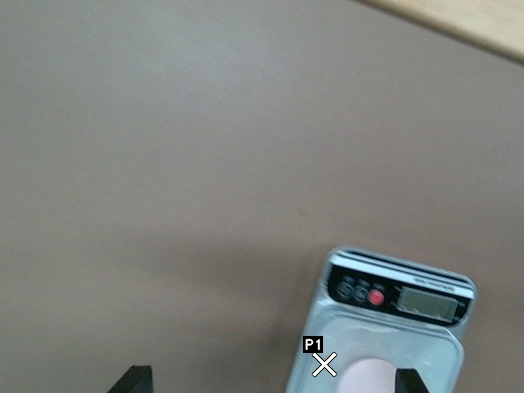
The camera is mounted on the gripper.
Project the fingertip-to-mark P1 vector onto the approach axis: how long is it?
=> ~0.187 metres
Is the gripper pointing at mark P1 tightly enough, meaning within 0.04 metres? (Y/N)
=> N
